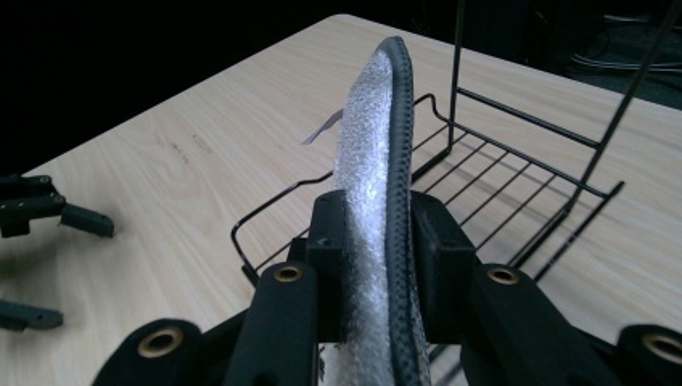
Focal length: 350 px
In this picture, how far from the camera is the spot at (515, 211)?
25.3cm
In this picture, how far from the camera is the spot at (578, 42)?
137.4cm
In this picture, how far from the camera is the spot at (536, 45)?
115.9cm
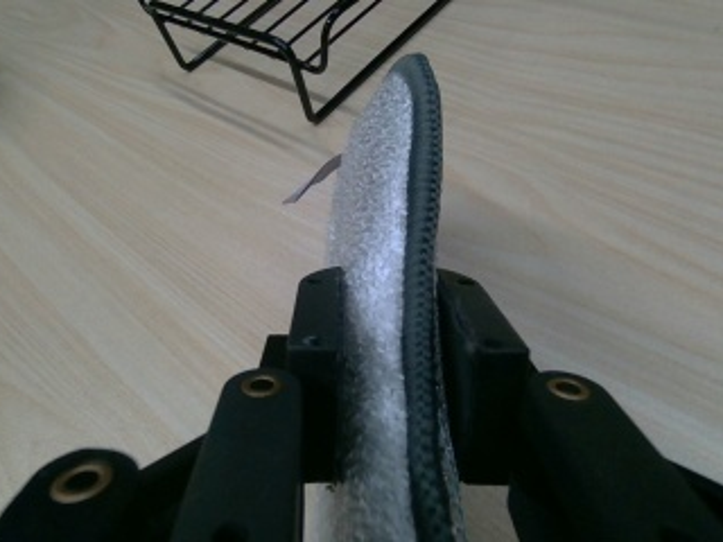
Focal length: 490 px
In this picture, how far from the camera is the spot at (340, 57)?
27.0cm
In this picture, how far from the camera is the spot at (32, 57)?
33.6cm
In this picture, how far from the camera is the spot at (419, 267)?
8.8cm
